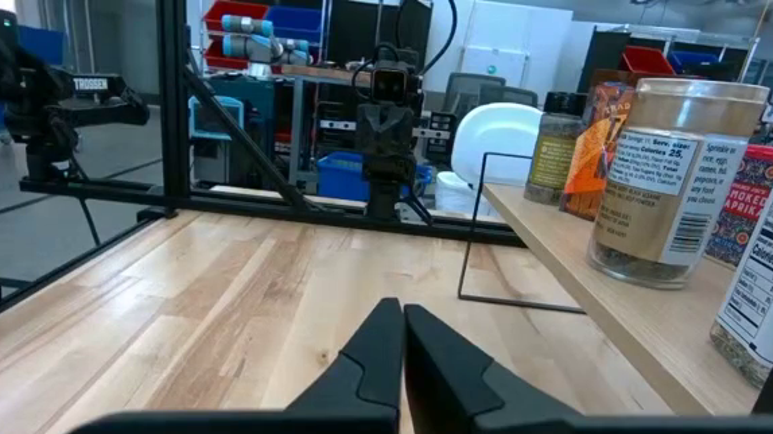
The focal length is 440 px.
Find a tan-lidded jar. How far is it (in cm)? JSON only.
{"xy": [692, 116], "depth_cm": 21.8}
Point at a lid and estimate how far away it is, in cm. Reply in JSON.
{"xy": [564, 103], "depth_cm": 40.8}
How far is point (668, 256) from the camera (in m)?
0.239
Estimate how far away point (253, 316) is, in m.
0.459
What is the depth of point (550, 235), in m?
0.332
